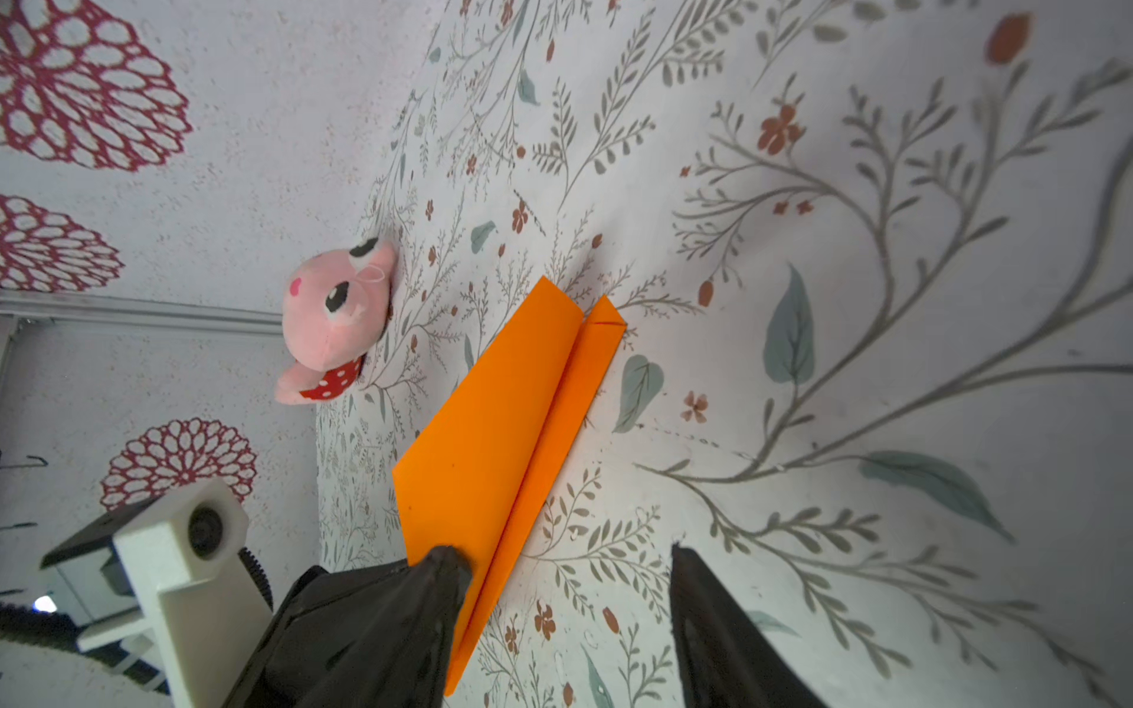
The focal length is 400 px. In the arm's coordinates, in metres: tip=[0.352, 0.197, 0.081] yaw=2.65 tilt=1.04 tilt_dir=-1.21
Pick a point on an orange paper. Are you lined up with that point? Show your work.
Orange paper: at (478, 470)
Spot straight below the gripper: (711, 518)
Offset right in the picture ≈ -0.085 m
Offset up in the picture ≈ 0.010 m
Picture right, in the arm's axes = (cos(yaw), sin(yaw)) = (cos(2.65), sin(2.65)) = (-0.882, 0.472)
Picture up, in the arm's axes = (-sin(yaw), cos(yaw)) = (-0.472, -0.882)
Move = offset right × picture right + offset up × picture up = -0.085 × (-0.882, 0.472) + 0.010 × (-0.472, -0.882) = (0.070, -0.049) m
Target = tip + move = (0.352, 0.197) + (0.070, -0.049) = (0.422, 0.148) m
Length of the move = √(0.070² + (-0.049)²) = 0.085 m
Lined up (within 0.02 m)? 0.085 ≥ 0.02, so no
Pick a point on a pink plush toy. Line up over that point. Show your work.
Pink plush toy: at (336, 303)
Spot straight below the gripper: (711, 518)
Offset right in the picture ≈ -0.297 m
Offset up in the picture ≈ 0.116 m
Picture right, in the arm's axes = (cos(yaw), sin(yaw)) = (cos(2.65), sin(2.65)) = (-0.882, 0.472)
Picture up, in the arm's axes = (-sin(yaw), cos(yaw)) = (-0.472, -0.882)
Move = offset right × picture right + offset up × picture up = -0.297 × (-0.882, 0.472) + 0.116 × (-0.472, -0.882) = (0.207, -0.242) m
Target = tip + move = (0.352, 0.197) + (0.207, -0.242) = (0.559, -0.045) m
Length of the move = √(0.207² + (-0.242)²) = 0.318 m
Lined up before moving (within 0.02 m)? 0.318 ≥ 0.02, so no
